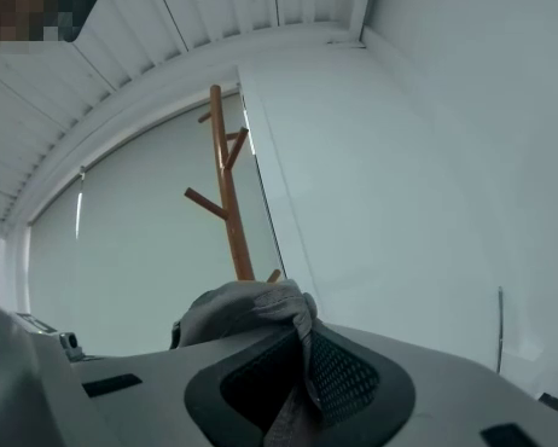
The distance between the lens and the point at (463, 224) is 22 in.
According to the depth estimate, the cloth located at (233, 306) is 4 in from the camera.
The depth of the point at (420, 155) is 27 in.
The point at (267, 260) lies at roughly 36 in from the camera.
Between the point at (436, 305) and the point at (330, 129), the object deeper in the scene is the point at (330, 129).
